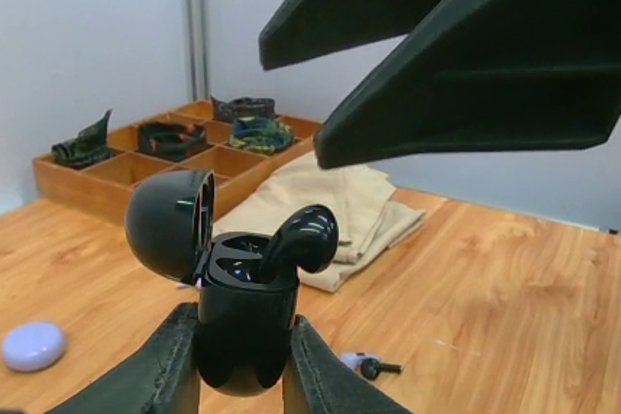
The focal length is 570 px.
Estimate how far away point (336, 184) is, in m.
0.643
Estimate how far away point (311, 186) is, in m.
0.653
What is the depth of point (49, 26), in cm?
71.9
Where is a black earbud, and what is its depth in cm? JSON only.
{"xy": [304, 242], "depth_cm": 11.7}
